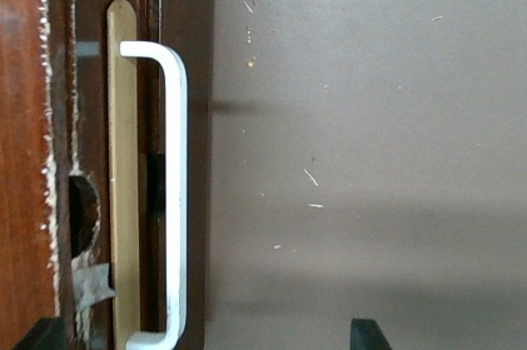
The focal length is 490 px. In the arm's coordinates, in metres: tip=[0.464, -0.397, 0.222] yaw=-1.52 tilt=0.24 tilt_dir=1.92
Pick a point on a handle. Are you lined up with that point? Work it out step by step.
Handle: pixel (144, 343)
Where the gripper would land: (292, 179)
Error right in the image: about -0.057 m
Error up in the image: about -0.051 m
Image right, in the arm's axes = (cos(yaw), sin(yaw)) = (cos(-1.52), sin(-1.52)) = (0.051, -0.999)
Image up, in the arm's axes = (-sin(yaw), cos(yaw)) = (0.999, 0.051)
Move = error right * image right + error up * image up = -0.057 * (0.051, -0.999) + (-0.051) * (0.999, 0.051) = (-0.054, 0.054) m
Goal = tip + move = (0.464, -0.397) + (-0.054, 0.054) = (0.410, -0.343) m
Distance to move = sqrt((-0.054)^2 + 0.054^2) = 0.076 m
Lined up (within 0.02 m)? 0.076 >= 0.02, so no
